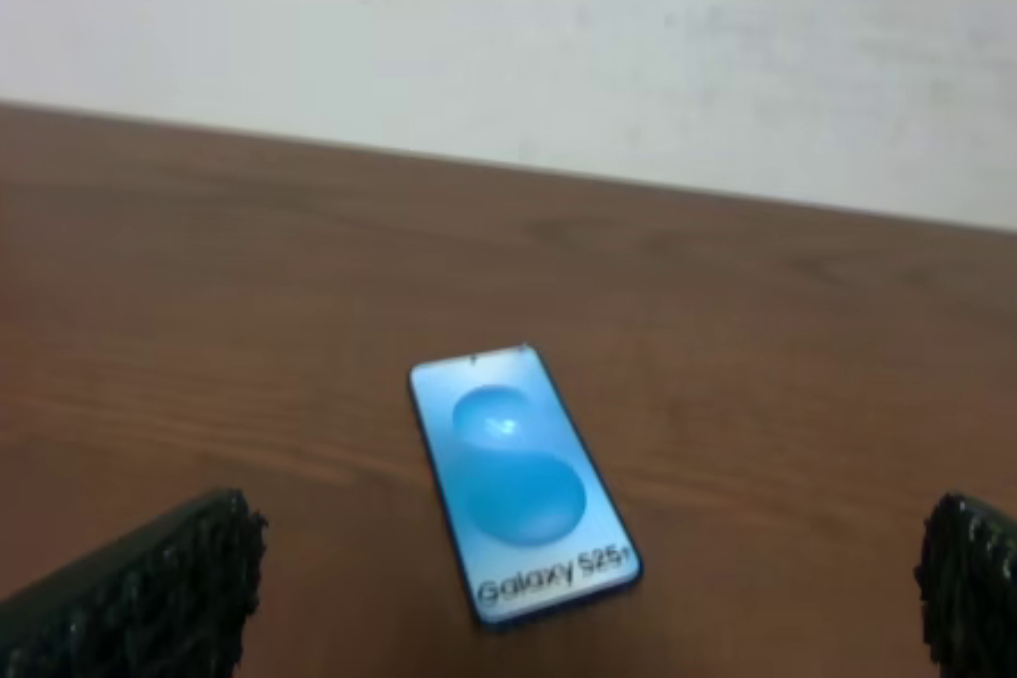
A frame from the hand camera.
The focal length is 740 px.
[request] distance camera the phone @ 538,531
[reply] 32.5cm
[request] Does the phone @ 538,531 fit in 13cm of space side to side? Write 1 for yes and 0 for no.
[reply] 1
